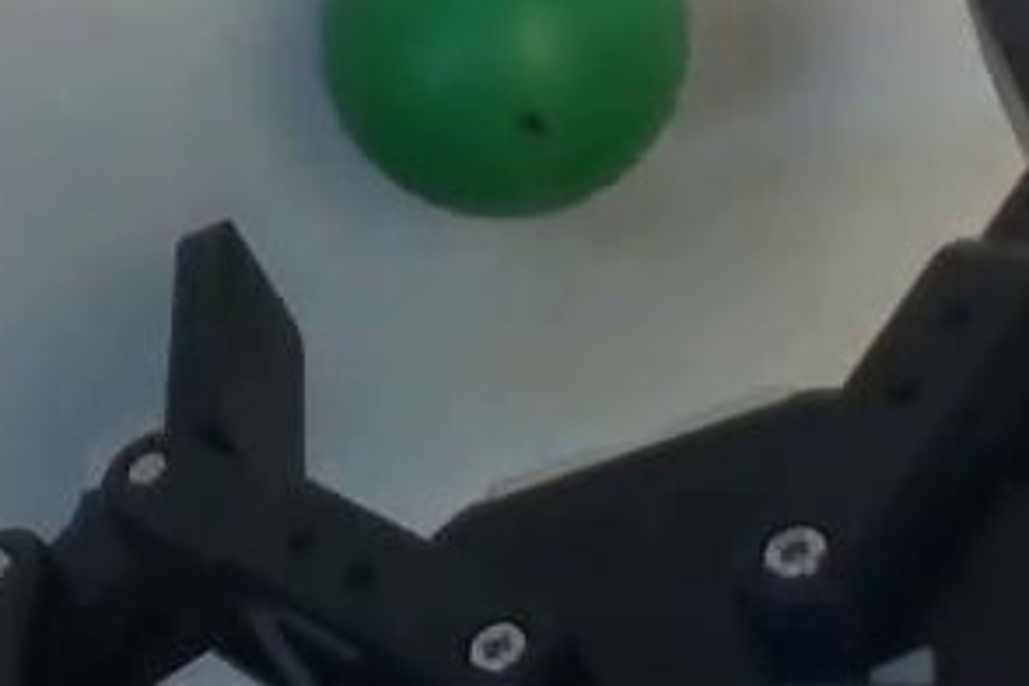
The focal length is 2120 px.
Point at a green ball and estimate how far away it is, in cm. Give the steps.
Location: (505, 33)
Edge pixels: (320, 31), (687, 31)
Apparent size = 687 - 320 = 367 px
Real size ≈ 4.4 cm
Distance = focal length · real size / apparent size = 2120 · 4.4 / 367 = 25.4 cm
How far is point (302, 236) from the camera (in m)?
0.302
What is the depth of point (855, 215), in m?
0.302
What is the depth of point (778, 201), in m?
0.300
